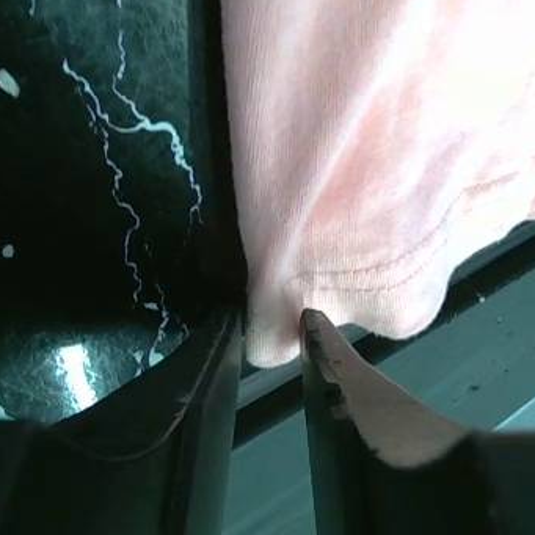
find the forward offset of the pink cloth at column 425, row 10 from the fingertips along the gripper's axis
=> 4 centimetres.
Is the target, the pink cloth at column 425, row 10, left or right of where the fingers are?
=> Right.
